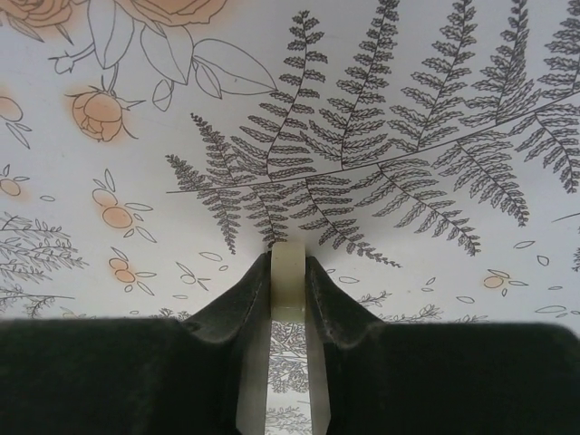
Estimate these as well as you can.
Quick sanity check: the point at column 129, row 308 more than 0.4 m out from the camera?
No.

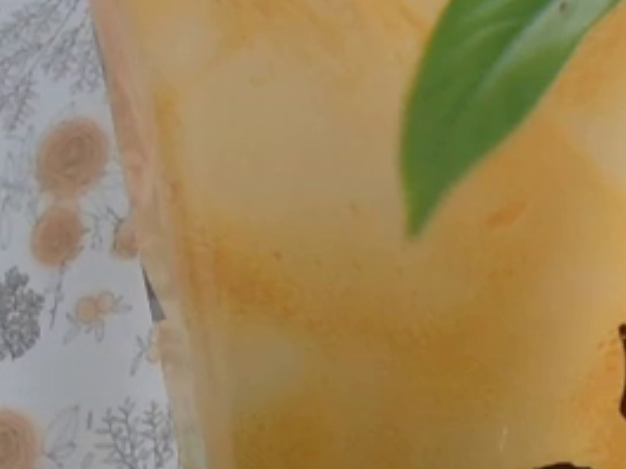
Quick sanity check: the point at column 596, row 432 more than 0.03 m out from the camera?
Yes.

